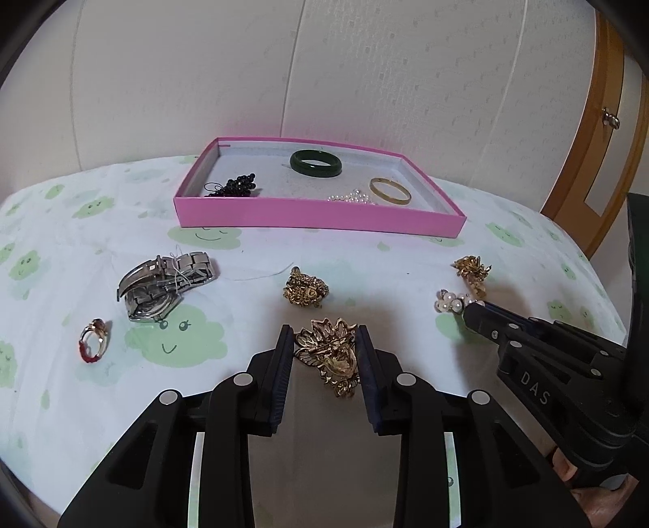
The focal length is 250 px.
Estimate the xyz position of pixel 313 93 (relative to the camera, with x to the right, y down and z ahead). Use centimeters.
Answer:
(-1.5, -25.8, 29.5)

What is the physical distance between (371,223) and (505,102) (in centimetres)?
43.0

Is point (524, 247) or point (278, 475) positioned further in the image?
point (524, 247)

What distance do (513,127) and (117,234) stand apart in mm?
671

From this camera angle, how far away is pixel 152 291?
13.2cm

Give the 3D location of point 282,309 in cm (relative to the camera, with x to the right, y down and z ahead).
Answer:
(-2.6, 2.4, 15.7)

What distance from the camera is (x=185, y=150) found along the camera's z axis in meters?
0.314

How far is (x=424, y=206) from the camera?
30.2 cm

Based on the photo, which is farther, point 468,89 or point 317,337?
point 468,89

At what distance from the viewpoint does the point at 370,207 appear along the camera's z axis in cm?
21.4

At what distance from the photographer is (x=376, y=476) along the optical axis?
0.300 feet

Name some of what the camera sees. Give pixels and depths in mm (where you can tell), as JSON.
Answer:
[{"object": "gold leaf-shaped brooch", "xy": [331, 352], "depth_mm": 128}, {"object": "green bangle", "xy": [315, 163]}, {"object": "red-and-gold ring", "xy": [93, 340]}, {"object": "pearl strand", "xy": [352, 198]}, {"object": "small gold brooch", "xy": [305, 287], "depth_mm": 165}, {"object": "silver watch", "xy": [162, 282], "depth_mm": 136}]

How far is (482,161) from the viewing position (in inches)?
15.86

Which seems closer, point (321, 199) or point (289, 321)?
point (289, 321)

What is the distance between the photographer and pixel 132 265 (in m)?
0.155

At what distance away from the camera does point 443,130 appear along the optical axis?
0.354 m

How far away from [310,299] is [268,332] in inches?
1.37

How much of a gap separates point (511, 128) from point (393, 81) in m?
0.291
